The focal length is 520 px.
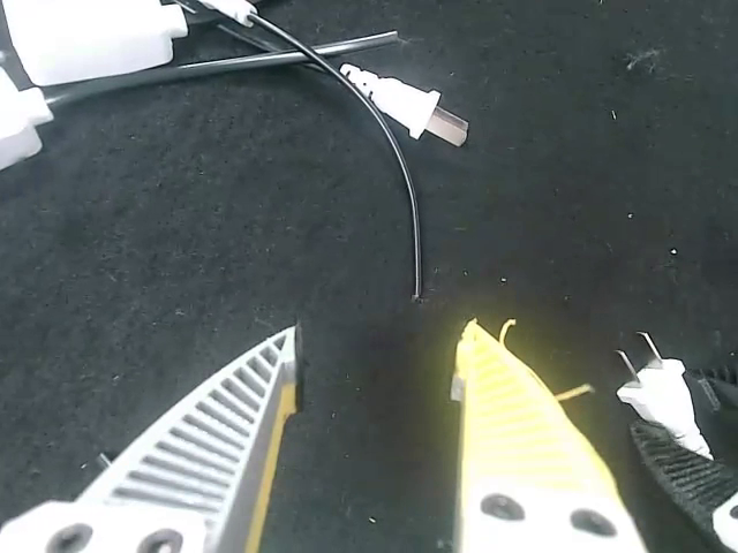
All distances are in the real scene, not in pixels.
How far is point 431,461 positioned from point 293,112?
0.449ft

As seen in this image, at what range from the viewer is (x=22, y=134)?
17.2cm

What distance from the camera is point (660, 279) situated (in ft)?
0.678

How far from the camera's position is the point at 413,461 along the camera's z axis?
17.8cm

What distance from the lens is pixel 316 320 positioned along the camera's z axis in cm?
18.4

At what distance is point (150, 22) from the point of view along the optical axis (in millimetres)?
182

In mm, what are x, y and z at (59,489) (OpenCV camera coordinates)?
(-91, 68, 161)

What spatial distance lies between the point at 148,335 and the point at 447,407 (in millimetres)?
105

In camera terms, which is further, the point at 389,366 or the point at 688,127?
the point at 688,127

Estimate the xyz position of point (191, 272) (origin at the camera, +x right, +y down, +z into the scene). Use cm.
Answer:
(-5.7, 0.2, 18.2)

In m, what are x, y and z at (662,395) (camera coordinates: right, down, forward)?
(0.107, 0.045, 0.185)

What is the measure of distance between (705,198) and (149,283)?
0.725 feet

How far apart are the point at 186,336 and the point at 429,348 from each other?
8.4cm

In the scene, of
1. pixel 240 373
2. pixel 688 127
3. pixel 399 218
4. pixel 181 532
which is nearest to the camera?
pixel 181 532

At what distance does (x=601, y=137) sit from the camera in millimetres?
218

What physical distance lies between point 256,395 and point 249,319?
0.266ft

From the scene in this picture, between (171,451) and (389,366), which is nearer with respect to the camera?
(171,451)

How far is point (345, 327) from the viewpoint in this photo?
185 mm

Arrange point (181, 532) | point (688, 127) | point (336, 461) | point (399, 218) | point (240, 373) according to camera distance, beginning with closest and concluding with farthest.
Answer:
point (181, 532) < point (240, 373) < point (336, 461) < point (399, 218) < point (688, 127)

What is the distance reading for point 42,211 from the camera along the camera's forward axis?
0.180 metres

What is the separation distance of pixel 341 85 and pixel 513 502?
17.1 centimetres

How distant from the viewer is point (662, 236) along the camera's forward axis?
21.1 cm
